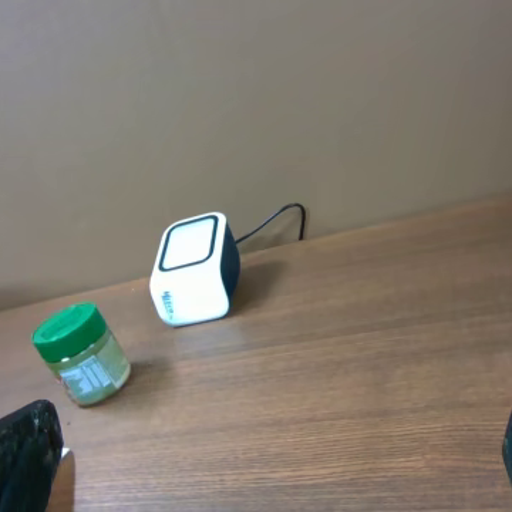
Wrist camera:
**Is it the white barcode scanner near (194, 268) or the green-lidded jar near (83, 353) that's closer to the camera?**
green-lidded jar

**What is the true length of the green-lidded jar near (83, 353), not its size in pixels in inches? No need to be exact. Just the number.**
4

